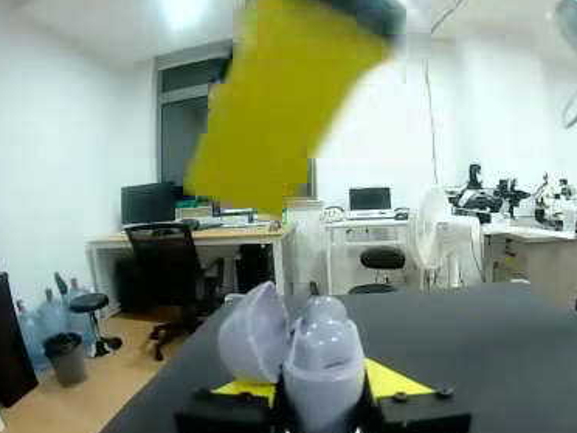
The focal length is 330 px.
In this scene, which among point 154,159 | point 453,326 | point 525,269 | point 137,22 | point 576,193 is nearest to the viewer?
point 453,326

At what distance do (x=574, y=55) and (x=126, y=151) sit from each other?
459.8 centimetres

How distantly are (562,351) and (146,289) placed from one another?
6.806ft

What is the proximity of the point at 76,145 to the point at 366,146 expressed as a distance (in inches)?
97.54

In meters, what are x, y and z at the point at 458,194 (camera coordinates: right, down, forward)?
(0.967, -0.138, 1.691)

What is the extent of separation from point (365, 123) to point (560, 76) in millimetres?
2094

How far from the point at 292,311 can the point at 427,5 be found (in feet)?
8.563

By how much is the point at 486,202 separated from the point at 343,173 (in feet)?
4.506

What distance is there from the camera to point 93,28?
2055 millimetres

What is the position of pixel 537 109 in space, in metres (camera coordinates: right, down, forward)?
(2.230, -1.043, 2.231)

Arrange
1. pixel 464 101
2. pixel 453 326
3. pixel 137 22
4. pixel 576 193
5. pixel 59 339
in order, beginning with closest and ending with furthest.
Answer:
pixel 453 326, pixel 59 339, pixel 576 193, pixel 137 22, pixel 464 101

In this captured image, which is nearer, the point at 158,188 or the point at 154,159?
the point at 158,188

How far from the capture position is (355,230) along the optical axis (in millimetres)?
2465

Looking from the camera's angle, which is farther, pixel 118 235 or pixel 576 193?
pixel 118 235

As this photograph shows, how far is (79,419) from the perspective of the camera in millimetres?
1138

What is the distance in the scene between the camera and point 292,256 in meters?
2.652

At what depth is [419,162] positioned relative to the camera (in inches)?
103.74

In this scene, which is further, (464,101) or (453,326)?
(464,101)

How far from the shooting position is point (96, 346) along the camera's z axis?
75.13 inches

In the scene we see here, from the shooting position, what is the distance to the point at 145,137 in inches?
124.08

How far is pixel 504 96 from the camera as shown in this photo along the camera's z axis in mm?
2307

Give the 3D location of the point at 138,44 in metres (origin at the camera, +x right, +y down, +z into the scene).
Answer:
(-1.453, -1.644, 2.565)

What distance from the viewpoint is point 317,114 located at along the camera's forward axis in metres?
0.063
